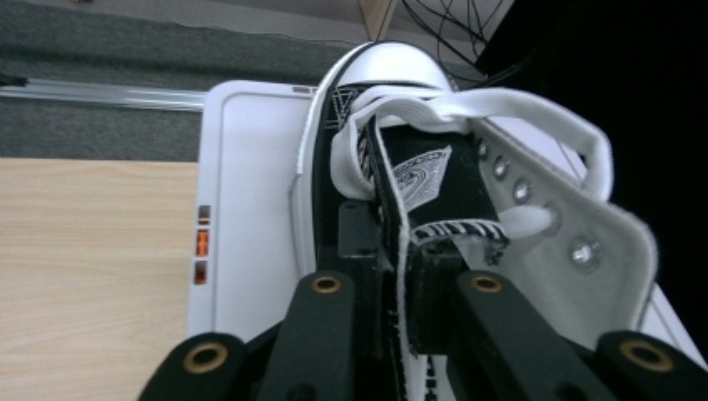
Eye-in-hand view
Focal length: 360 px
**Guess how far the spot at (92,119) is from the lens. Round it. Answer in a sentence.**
Along the camera's viewing axis, the spot at (92,119) is 1.1 m out.

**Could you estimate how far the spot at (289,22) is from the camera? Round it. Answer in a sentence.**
The distance between the lens and the spot at (289,22) is 1.6 m.

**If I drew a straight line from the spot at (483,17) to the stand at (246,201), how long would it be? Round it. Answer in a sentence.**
A straight line from the spot at (483,17) to the stand at (246,201) would be 1.9 m long.

